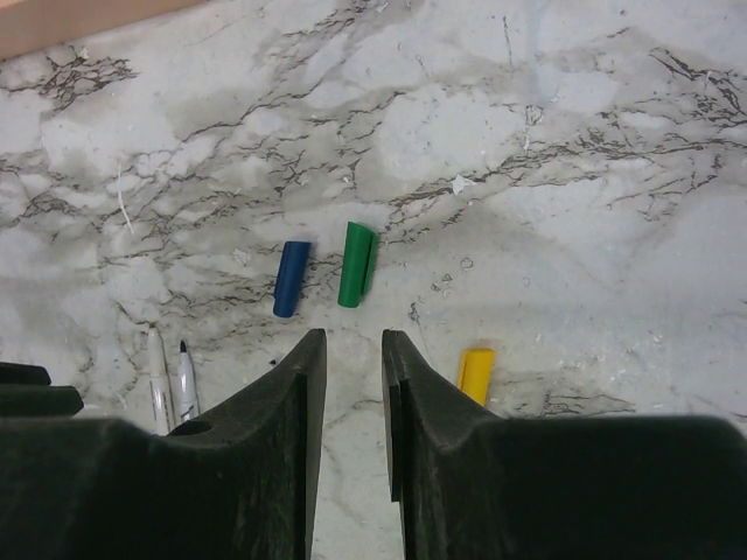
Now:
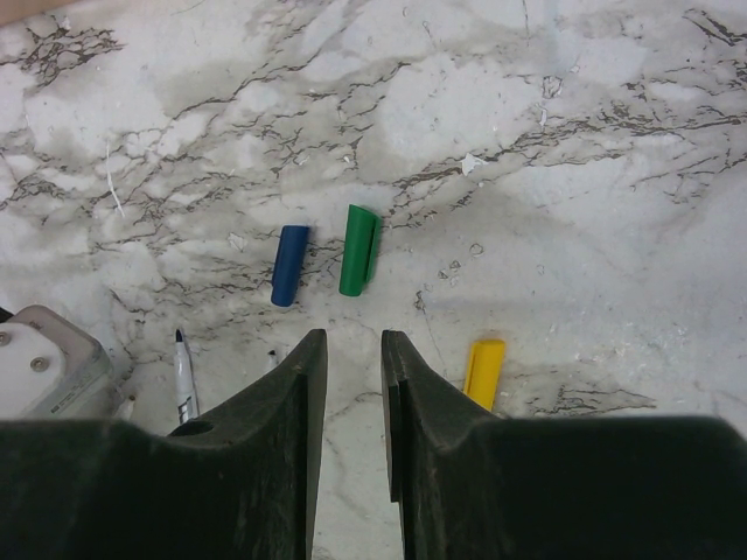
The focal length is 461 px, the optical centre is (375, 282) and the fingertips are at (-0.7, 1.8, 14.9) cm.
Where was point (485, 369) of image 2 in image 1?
[476, 377]
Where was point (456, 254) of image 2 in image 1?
[448, 268]
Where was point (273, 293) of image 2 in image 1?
[275, 305]
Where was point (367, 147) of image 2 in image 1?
[364, 168]
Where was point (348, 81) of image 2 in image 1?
[348, 108]
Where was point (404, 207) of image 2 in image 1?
[399, 224]
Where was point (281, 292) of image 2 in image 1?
[283, 304]
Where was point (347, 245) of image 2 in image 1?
[345, 259]
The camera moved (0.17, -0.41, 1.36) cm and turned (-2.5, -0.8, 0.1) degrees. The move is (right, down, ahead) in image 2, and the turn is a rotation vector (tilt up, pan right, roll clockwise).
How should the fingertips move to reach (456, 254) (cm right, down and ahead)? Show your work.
Match in image 1: (448, 268)
Lens distortion: small
Corrected for the turn = (448, 268) rotated by (2.5, 0.8, -0.1) degrees = (455, 248)
Disparity in y = 248 - 254 = -6 px, too small to triangulate
Depth ~ 20.7 cm
Right of the camera = (x - centre x) * depth / focal length = (456 - 375) * 20.7 / 461 = 3.6 cm
Down from the camera = (y - centre y) * depth / focal length = (254 - 282) * 20.7 / 461 = -1.3 cm
Offset = (right, down, depth) - fingertips = (3.6, -1.3, 20.7) - (-0.7, 1.8, 14.9) = (4.3, -3.1, 5.8) cm
Is that point where the fingertips would close? no
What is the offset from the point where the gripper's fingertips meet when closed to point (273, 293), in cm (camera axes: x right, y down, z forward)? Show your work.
Match in image 1: (275, 305)
Lens distortion: small
Corrected for the turn = (275, 305) rotated by (2.5, 0.8, -0.1) degrees = (282, 285)
Disparity in x = 282 - 273 = 9 px, too small to triangulate
Depth ~ 22.7 cm
Right of the camera = (x - centre x) * depth / focal length = (273 - 375) * 22.7 / 461 = -5.0 cm
Down from the camera = (y - centre y) * depth / focal length = (293 - 282) * 22.7 / 461 = 0.5 cm
Offset = (right, down, depth) - fingertips = (-5.0, 0.5, 22.7) - (-0.7, 1.8, 14.9) = (-4.3, -1.3, 7.8) cm
Is that point where the fingertips would close? no
